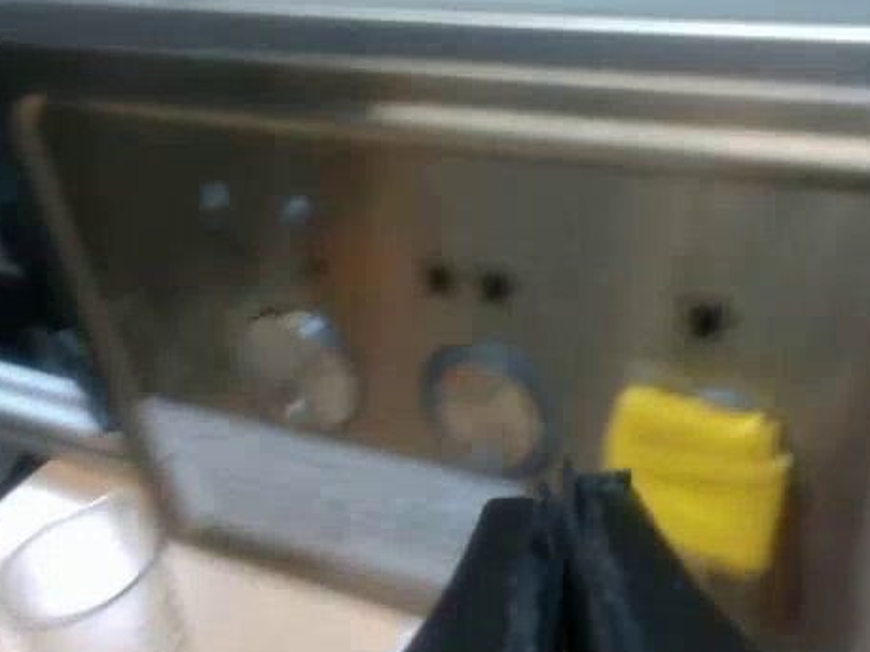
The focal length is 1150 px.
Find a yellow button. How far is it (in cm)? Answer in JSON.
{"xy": [694, 472], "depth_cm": 13.1}
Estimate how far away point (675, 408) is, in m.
0.129
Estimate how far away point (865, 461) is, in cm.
12.7
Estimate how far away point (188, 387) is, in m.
0.168
